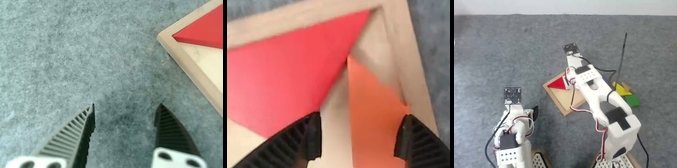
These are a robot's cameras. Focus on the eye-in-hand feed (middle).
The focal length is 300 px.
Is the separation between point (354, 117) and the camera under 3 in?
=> no
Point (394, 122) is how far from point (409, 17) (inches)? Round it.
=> ~2 in
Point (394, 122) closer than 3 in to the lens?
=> no
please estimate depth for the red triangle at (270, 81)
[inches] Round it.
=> ~5 in
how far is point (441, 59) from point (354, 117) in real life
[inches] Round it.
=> ~2 in
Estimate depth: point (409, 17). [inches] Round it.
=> ~5 in
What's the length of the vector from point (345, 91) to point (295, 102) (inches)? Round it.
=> ~1 in
